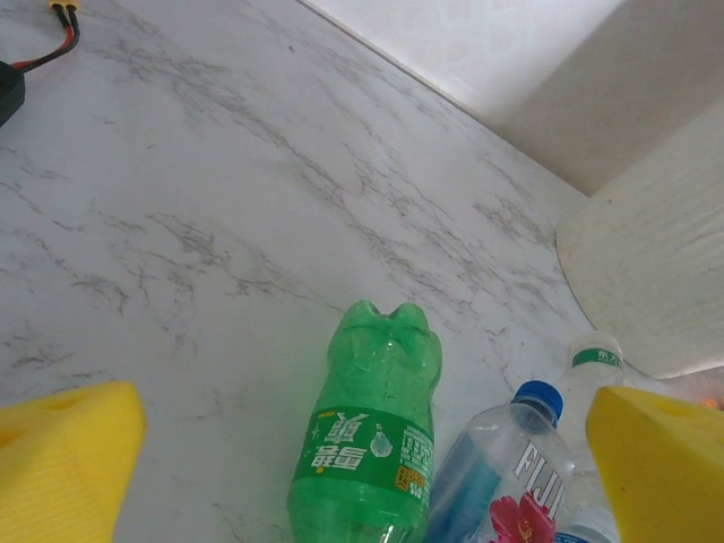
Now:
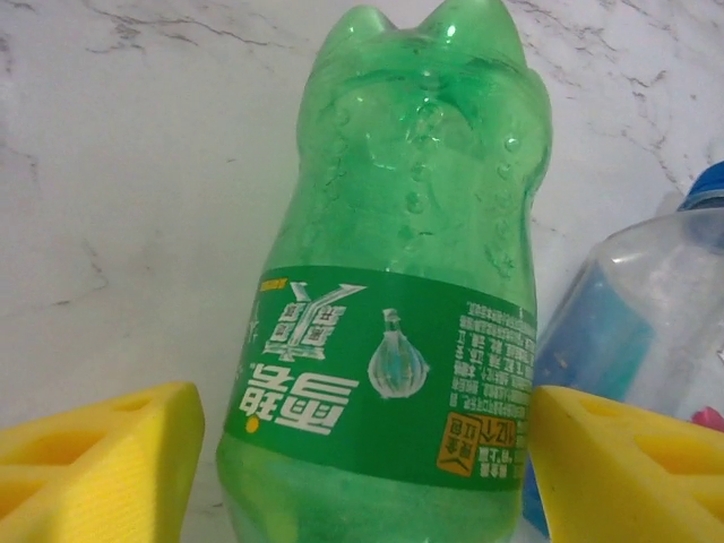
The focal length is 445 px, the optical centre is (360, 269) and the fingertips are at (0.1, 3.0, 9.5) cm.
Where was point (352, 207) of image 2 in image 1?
[361, 384]
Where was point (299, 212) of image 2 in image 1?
[338, 385]
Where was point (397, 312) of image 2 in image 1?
[381, 425]
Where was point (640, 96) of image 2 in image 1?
[492, 340]
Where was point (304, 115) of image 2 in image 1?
[336, 342]
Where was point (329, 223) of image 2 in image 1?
[352, 390]
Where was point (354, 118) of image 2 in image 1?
[362, 348]
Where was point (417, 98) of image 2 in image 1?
[387, 344]
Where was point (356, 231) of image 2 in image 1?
[363, 394]
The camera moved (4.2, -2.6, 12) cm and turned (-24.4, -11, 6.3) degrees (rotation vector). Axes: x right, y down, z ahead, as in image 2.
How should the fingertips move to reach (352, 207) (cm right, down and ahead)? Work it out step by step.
Match in image 1: (361, 384)
Lens distortion: small
Without the rotation = (361, 384) rotated by (24.4, 11, -6.3) degrees = (450, 186)
Parallax in x = 450 - 352 = 98 px
Pixels from centre = 450 - 360 = 90 px
Depth = (focal length * move right - pixels from centre * move ahead) / parallax = (445 * 4.2 - 90 * 12) / 98 = (1869 - 1080) / 98 = 789 / 98 = 8.1 cm
Right of the camera = (x - centre x) * depth / focal length = (352 - 360) * 8.1 / 445 = -0.1 cm
Down from the camera = (y - centre y) * depth / focal length = (207 - 269) * 8.1 / 445 = -1.1 cm
From the fingertips = (right, down, depth) - fingertips = (-0.1, -1.1, 8.1) - (0.1, 3.0, 9.5) = (-0.2, -4.1, -1.4) cm
Would closing now pinch that exact spot? no
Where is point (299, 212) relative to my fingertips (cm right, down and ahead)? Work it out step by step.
Match in image 1: (338, 385)
Lens distortion: small
Without the rotation = (338, 385) rotated by (24.4, 11, -6.3) degrees = (427, 189)
Parallax in x = 427 - 299 = 128 px
Pixels from centre = 427 - 360 = 67 px
Depth = (focal length * move right - pixels from centre * move ahead) / parallax = (445 * 4.2 - 67 * 12) / 128 = (1869 - 804) / 128 = 1065 / 128 = 8.3 cm
Right of the camera = (x - centre x) * depth / focal length = (299 - 360) * 8.3 / 445 = -1.1 cm
Down from the camera = (y - centre y) * depth / focal length = (212 - 269) * 8.3 / 445 = -1.1 cm
From the fingertips = (right, down, depth) - fingertips = (-1.1, -1.1, 8.3) - (0.1, 3.0, 9.5) = (-1.2, -4.1, -1.2) cm
Would closing now pinch that exact spot? no
